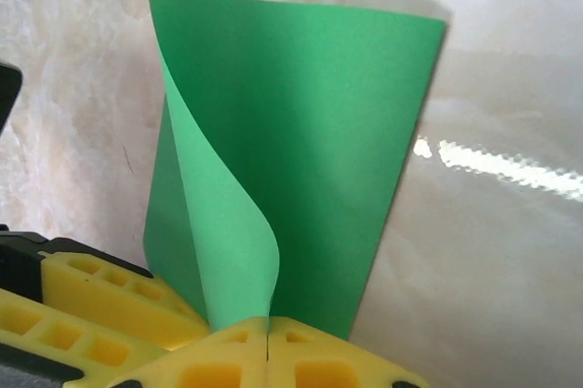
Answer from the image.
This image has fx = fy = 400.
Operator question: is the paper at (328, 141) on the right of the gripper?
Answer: Yep.
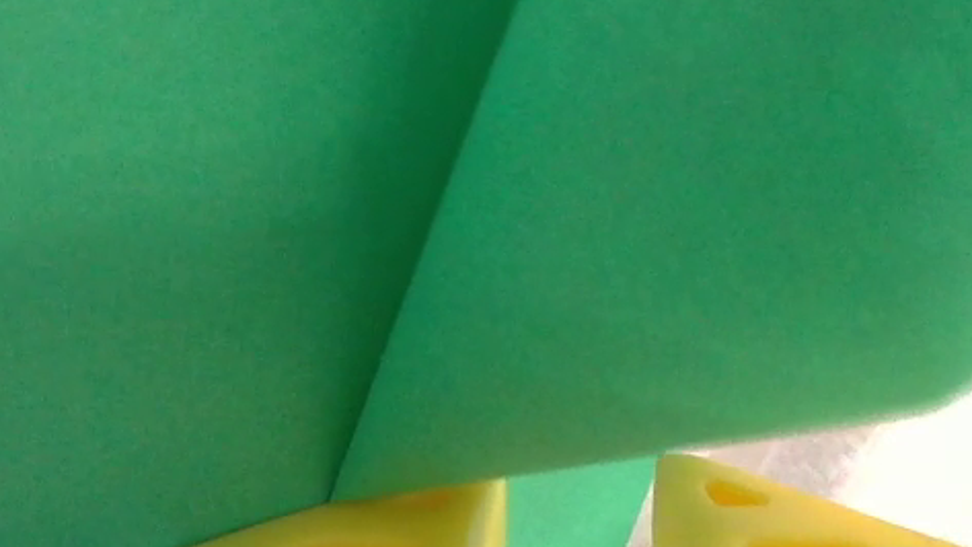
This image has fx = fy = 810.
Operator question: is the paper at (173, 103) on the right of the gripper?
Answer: Nope.
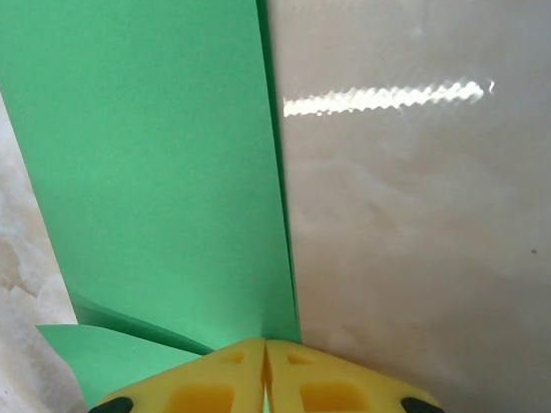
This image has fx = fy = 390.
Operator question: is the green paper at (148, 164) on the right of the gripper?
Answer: Nope.
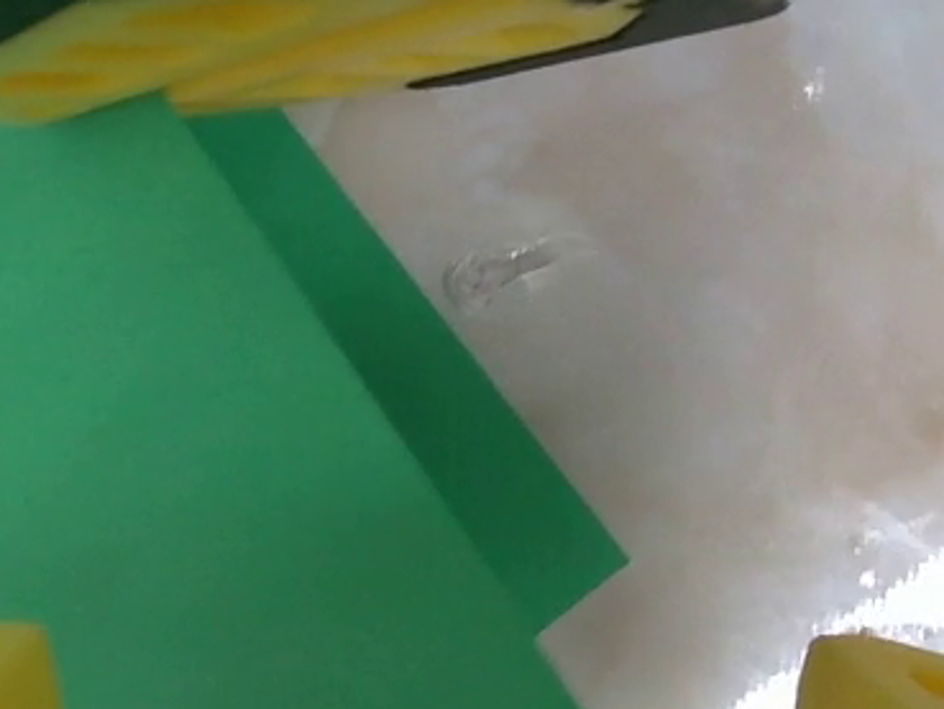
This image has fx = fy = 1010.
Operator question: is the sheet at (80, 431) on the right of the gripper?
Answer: Nope.
